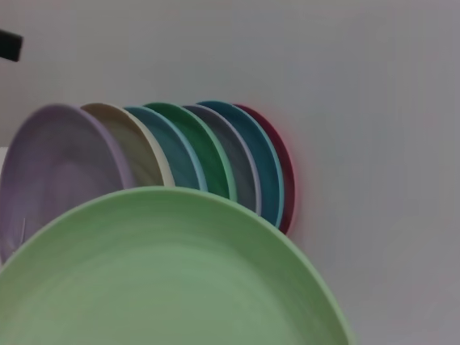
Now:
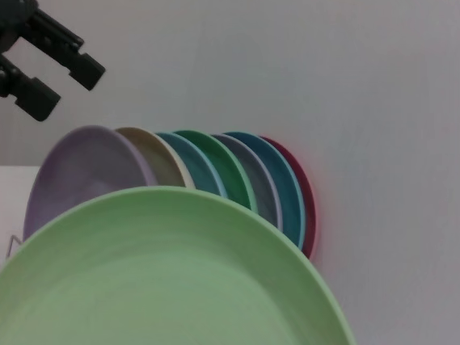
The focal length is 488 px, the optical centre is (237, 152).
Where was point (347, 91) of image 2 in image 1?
[318, 52]
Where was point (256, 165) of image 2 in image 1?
[231, 134]
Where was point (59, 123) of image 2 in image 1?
[29, 102]
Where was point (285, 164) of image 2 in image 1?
[260, 131]
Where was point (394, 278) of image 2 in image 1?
[373, 236]
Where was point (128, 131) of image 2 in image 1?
[95, 107]
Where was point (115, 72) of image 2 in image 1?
[81, 46]
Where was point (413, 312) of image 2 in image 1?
[394, 268]
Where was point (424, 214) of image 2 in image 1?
[400, 172]
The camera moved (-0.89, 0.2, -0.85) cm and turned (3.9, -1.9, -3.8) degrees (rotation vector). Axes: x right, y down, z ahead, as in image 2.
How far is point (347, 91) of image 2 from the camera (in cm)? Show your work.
Same point in image 1: (318, 52)
Lens distortion: small
Without the rotation = (318, 52) rotated by (-3.9, 1.9, 3.8) degrees = (339, 92)
Shift in x = 339 − 347 = -8 px, too small to triangulate
Depth by eye ≈ 50.3 cm
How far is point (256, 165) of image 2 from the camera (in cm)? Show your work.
Same point in image 1: (231, 134)
Lens distortion: small
Without the rotation = (231, 134) rotated by (-3.9, 1.9, 3.8) degrees = (247, 167)
Shift in x = 247 − 256 = -9 px, too small to triangulate
Depth by eye ≈ 48.3 cm
